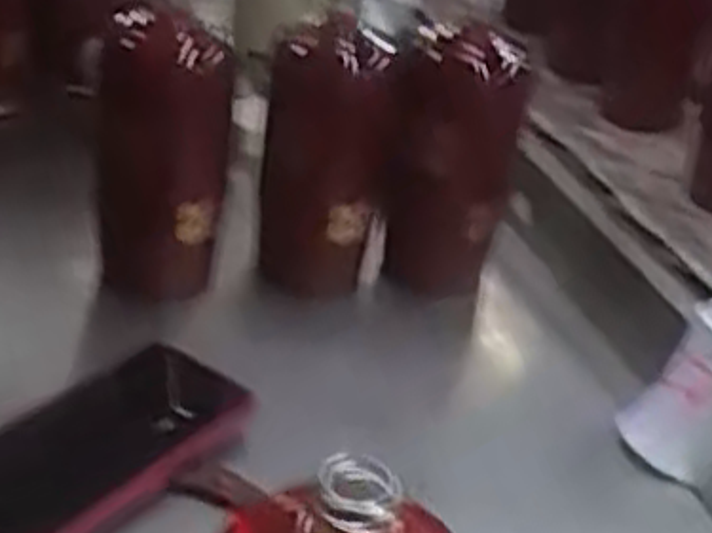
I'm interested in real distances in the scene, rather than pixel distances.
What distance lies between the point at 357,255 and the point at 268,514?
46.4 centimetres

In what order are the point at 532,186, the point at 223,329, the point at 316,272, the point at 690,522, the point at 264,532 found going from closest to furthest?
the point at 264,532, the point at 690,522, the point at 223,329, the point at 316,272, the point at 532,186

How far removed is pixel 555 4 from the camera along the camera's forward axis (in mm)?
1129

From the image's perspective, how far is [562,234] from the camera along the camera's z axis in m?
0.968

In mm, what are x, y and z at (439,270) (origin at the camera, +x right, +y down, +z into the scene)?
(57, 3, 823)

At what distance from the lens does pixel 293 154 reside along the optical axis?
2.627ft

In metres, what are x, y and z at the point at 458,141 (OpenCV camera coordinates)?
(0.066, -0.081, 0.789)

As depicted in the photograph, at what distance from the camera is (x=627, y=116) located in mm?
1025

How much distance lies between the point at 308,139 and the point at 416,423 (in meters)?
0.198

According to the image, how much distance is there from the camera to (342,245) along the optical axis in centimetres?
78.0

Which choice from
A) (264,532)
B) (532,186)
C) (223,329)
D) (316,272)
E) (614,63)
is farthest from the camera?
(614,63)

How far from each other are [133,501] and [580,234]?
1.682 feet

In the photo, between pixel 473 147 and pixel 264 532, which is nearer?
pixel 264 532

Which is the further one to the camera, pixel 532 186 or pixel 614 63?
pixel 614 63

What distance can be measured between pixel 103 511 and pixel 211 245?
0.252 meters

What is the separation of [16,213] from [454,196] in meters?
0.477

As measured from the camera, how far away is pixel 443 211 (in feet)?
2.664

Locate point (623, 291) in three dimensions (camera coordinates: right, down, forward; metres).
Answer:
(0.222, 0.021, 1.005)

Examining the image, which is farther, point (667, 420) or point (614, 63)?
point (614, 63)

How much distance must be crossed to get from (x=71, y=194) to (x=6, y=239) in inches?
3.88

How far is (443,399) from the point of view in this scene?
0.783m

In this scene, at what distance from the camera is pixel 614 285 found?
1.001 meters

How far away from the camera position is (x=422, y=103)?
781 mm
